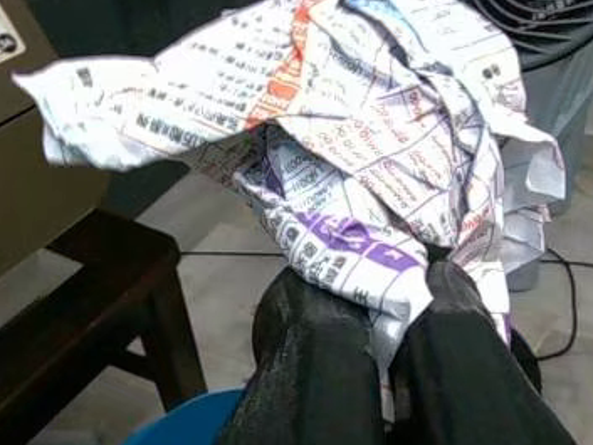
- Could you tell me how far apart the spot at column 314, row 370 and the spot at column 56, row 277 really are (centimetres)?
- Roughly 55.5 cm.
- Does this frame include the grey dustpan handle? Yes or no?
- no
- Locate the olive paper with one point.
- No olive paper in view, so I can't say.
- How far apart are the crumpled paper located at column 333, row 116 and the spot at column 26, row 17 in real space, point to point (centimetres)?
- Just about 40.2 cm.
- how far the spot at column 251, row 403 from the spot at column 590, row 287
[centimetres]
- Estimated: 111.9 cm.
